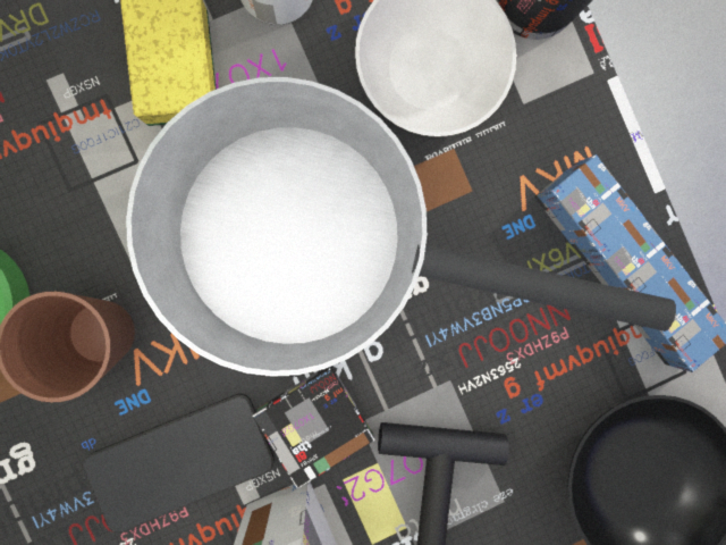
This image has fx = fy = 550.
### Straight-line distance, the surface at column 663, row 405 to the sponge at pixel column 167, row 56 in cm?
51.1 cm

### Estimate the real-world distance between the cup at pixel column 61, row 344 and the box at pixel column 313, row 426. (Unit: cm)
21.9 cm

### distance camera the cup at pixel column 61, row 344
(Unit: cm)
45.7 cm

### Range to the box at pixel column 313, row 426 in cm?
46.4 cm

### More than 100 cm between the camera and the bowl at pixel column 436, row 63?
No

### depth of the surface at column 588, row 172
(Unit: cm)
46.1 cm

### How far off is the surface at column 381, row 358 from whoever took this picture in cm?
49.2 cm

